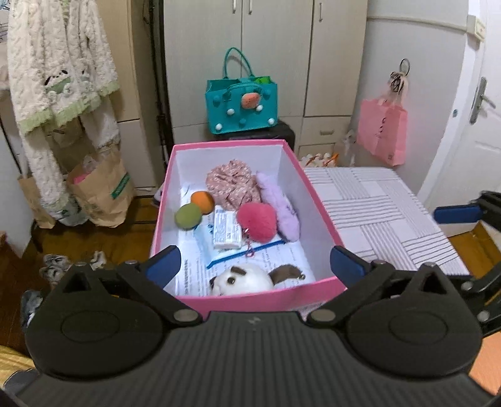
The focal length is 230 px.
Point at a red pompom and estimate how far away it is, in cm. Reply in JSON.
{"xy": [257, 221], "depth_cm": 32.8}
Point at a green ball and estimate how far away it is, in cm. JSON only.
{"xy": [188, 217], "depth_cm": 35.5}
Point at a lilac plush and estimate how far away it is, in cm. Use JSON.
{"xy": [280, 207], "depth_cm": 35.4}
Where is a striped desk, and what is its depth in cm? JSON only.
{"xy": [369, 203], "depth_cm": 44.8}
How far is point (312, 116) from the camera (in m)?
1.204
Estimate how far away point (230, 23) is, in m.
0.797
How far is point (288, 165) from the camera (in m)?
0.395
